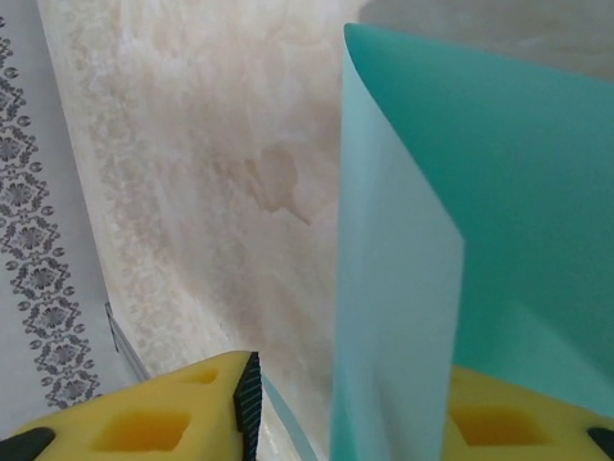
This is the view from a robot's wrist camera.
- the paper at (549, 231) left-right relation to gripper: right
